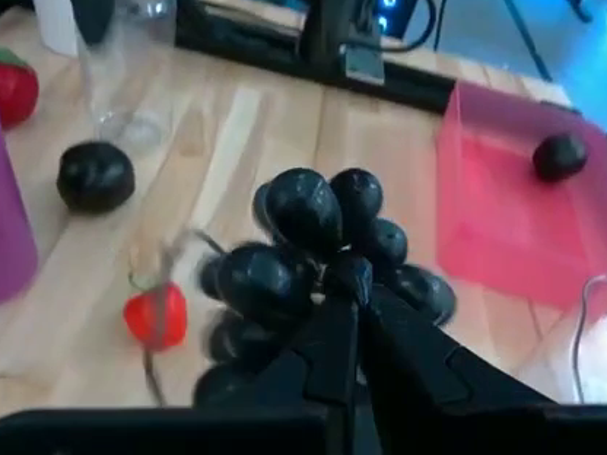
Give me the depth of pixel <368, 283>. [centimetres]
I'd estimate 10.3 centimetres.
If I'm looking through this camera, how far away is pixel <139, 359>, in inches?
Roughly 12.4 inches from the viewpoint.
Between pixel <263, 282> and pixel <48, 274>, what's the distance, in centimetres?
approx 28.6 centimetres
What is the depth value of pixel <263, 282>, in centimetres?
I'd say 11.3 centimetres.
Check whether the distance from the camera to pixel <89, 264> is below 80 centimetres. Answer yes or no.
Yes.
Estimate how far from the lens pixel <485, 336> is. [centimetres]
Depth: 38.8 centimetres.
